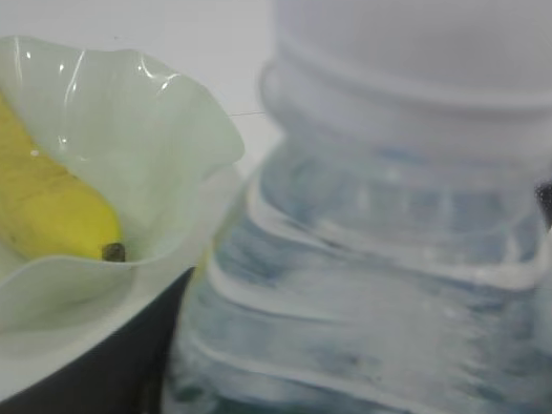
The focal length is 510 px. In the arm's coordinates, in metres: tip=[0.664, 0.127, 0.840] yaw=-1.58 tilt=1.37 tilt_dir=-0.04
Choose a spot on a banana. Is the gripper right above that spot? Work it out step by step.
Banana: pixel (49, 212)
Where the gripper would land: below the picture
Error right in the picture ~ -0.102 m
Error up in the picture ~ 0.069 m
Picture right, in the arm's axes = (cos(yaw), sin(yaw)) = (cos(-1.58), sin(-1.58)) = (-0.009, -1.000)
Picture up, in the arm's axes = (-sin(yaw), cos(yaw)) = (1.000, -0.009)
Move = error right * picture right + error up * picture up = -0.102 * (-0.009, -1.000) + 0.069 * (1.000, -0.009) = (0.070, 0.101) m
Goal = tip + move = (0.664, 0.127) + (0.070, 0.101) = (0.734, 0.228) m
Length of the move = sqrt(0.070**2 + 0.101**2) = 0.123 m
Lined up (within 0.02 m)? 0.123 >= 0.02, so no
